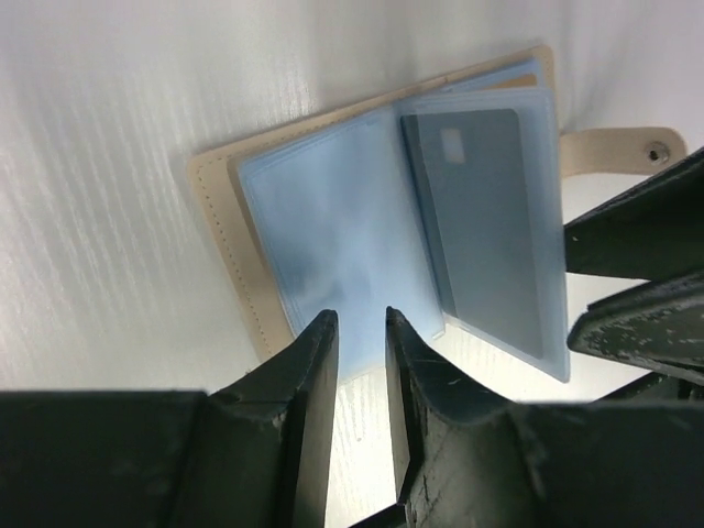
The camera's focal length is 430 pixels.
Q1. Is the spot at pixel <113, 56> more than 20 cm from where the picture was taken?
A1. no

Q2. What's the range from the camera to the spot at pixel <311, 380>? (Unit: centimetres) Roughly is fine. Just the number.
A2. 9

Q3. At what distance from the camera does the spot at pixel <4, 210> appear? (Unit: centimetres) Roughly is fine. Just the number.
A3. 12

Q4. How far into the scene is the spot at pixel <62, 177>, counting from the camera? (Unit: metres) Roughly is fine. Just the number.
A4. 0.12

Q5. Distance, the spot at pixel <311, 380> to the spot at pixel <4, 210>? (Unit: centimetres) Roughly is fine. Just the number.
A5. 10

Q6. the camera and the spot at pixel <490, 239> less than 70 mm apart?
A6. no

